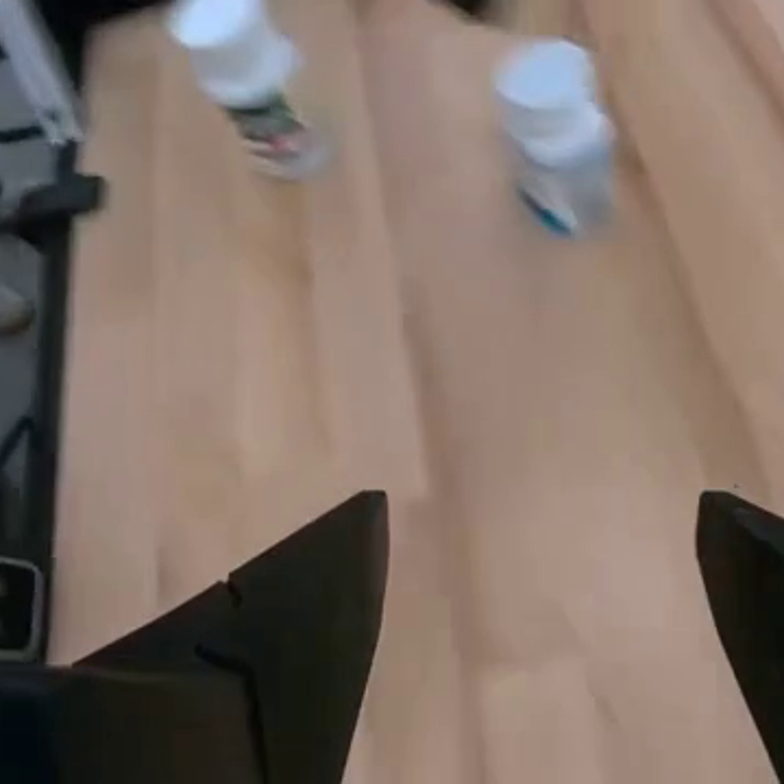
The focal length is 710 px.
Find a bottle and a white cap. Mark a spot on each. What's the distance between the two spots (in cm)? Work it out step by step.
Bottle: pixel (560, 129), depth: about 29.8 cm
White cap: pixel (245, 57), depth: about 34.2 cm
Difference across the image: about 15.8 cm
Depth difference = 34.2 - 29.8 = 4.4 cm
Total distance = sqrt(difference across the image^2 + depth difference^2) = sqrt(15.8^2 + 4.4^2) = 16.4 cm
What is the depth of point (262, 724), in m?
0.061
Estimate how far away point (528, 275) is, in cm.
35.3
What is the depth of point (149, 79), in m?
0.474
